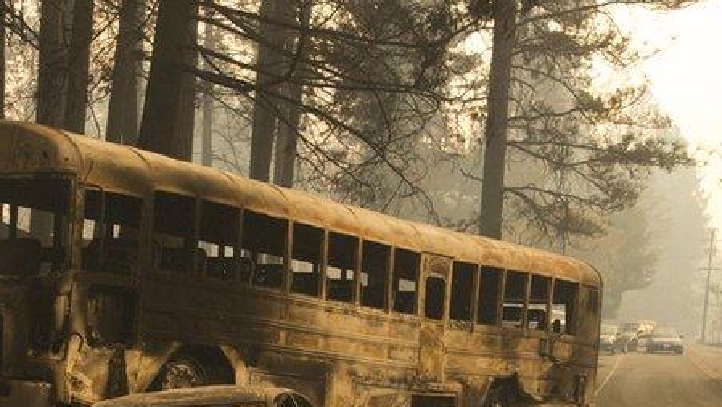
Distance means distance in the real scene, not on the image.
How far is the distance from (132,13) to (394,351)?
8964 mm

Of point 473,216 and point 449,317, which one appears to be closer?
point 449,317

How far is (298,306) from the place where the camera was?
702 inches

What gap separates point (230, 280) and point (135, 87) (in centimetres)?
2026

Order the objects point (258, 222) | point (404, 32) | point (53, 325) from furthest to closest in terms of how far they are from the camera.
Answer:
1. point (404, 32)
2. point (258, 222)
3. point (53, 325)

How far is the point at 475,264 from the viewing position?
2218 cm

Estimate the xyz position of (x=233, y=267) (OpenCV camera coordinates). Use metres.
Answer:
(-1.49, 0.75, 16.73)

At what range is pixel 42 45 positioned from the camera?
78.1 ft

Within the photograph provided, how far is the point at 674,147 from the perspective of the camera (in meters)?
42.1

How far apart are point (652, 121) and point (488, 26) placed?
937 inches

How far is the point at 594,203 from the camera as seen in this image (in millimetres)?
44215

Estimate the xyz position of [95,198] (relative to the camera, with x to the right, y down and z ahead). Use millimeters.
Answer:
(-2757, -57, 14759)

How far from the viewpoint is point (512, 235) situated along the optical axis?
78.4 metres

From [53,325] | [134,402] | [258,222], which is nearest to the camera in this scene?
[134,402]

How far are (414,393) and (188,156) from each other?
28.7 ft

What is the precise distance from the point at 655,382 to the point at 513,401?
18779mm

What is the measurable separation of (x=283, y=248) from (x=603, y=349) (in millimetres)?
65544

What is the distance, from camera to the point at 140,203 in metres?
15.4

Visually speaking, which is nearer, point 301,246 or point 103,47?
point 301,246

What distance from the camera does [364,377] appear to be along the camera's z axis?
19238mm

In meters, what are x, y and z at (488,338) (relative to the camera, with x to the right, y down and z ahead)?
(1.95, 2.09, 22.37)

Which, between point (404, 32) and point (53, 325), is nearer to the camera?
point (53, 325)

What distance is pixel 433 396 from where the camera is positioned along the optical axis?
69.3ft
